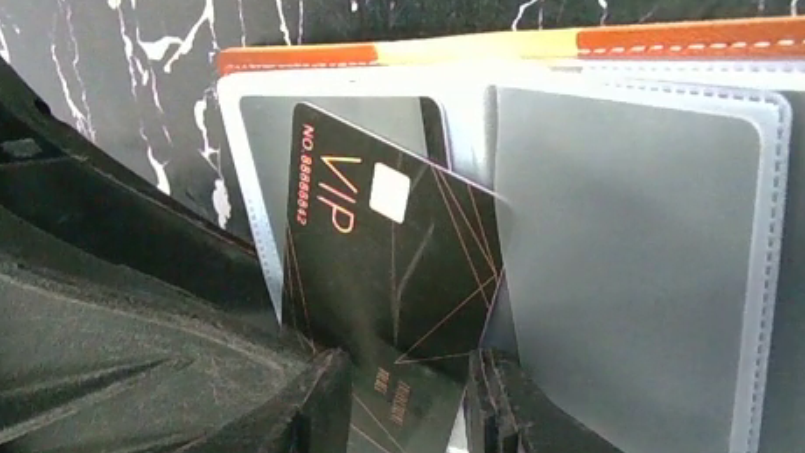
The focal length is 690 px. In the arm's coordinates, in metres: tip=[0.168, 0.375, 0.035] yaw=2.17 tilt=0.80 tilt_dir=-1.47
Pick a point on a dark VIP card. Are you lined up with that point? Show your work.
Dark VIP card: pixel (392, 240)
Where the gripper would land, going straight down: (425, 349)
Offset right in the image ≈ -0.007 m
Offset up in the image ≈ 0.025 m
Image right, in the arm's axes = (cos(yaw), sin(yaw)) = (cos(2.17), sin(2.17)) = (-0.564, 0.826)
Image up, in the arm's axes = (-sin(yaw), cos(yaw)) = (-0.826, -0.564)
Move = offset right × image right + offset up × image up = -0.007 × (-0.564, 0.826) + 0.025 × (-0.826, -0.564) = (-0.017, -0.020) m
Target = tip + move = (0.168, 0.375) + (-0.017, -0.020) = (0.151, 0.355) m
Distance to move = √((-0.017)² + (-0.020)²) = 0.026 m
Lined up (within 0.02 m)? 0.026 ≥ 0.02, so no
